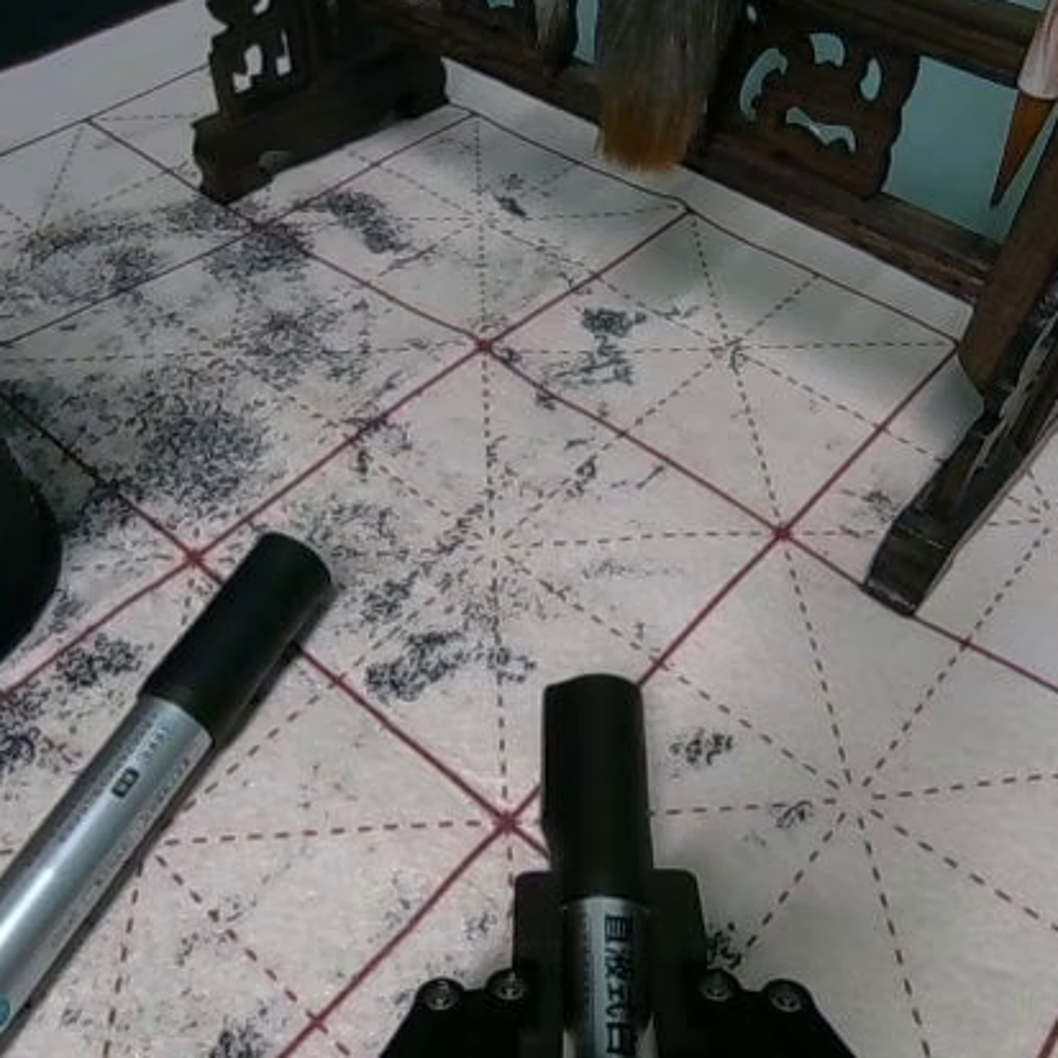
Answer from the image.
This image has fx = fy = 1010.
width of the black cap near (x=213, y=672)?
2.0 cm
